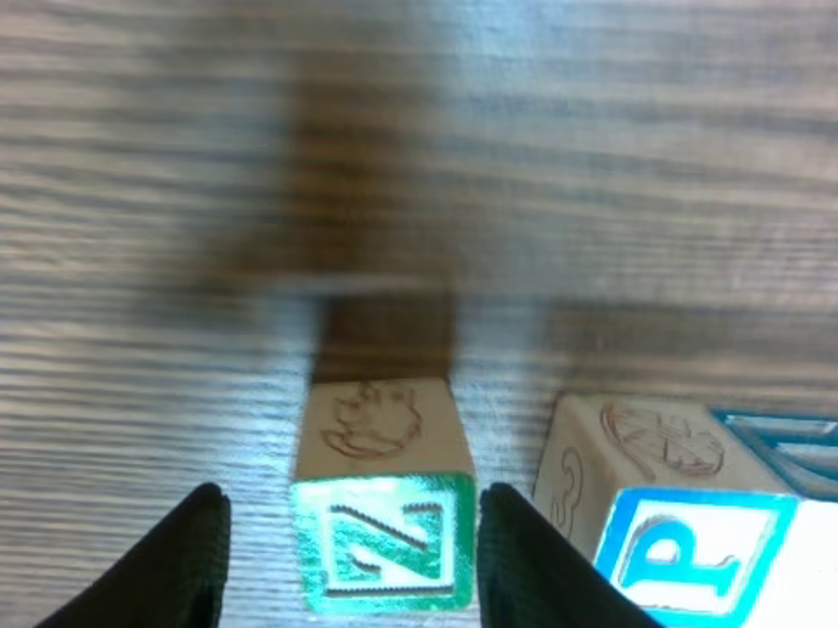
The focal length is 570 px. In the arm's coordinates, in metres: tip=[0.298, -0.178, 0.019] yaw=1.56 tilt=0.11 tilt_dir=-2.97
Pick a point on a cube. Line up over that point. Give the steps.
Cube: at (384, 473)
Spot straight below the gripper: (340, 515)
Gap right in the picture ≈ 0.007 m
Gap up in the picture ≈ 0.012 m
Picture right, in the arm's axes = (cos(yaw), sin(yaw)) = (cos(1.56), sin(1.56)) = (0.011, 1.000)
Picture up, in the arm's axes = (-sin(yaw), cos(yaw)) = (-1.000, 0.011)
Move = gap right * picture right + gap up * picture up = 0.007 * (0.011, 1.000) + 0.012 * (-1.000, 0.011) = (-0.012, 0.007) m
Goal = tip + move = (0.298, -0.178) + (-0.012, 0.007) = (0.286, -0.171) m
Distance to move = sqrt((-0.012)^2 + 0.007^2) = 0.014 m
Lined up before the move (within 0.02 m)? 0.014 < 0.02, so yes
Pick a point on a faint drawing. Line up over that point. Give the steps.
Faint drawing: at (376, 416)
Spot straight below the gripper: (340, 515)
Gap right in the picture ≈ 0.006 m
Gap up in the picture ≈ 0.011 m
Picture right, in the arm's axes = (cos(yaw), sin(yaw)) = (cos(1.56), sin(1.56)) = (0.011, 1.000)
Picture up, in the arm's axes = (-sin(yaw), cos(yaw)) = (-1.000, 0.011)
Move = gap right * picture right + gap up * picture up = 0.006 * (0.011, 1.000) + 0.011 * (-1.000, 0.011) = (-0.011, 0.006) m
Goal = tip + move = (0.298, -0.178) + (-0.011, 0.006) = (0.287, -0.172) m
Distance to move = sqrt((-0.011)^2 + 0.006^2) = 0.013 m
Lined up before the move (within 0.02 m)? 0.013 < 0.02, so yes
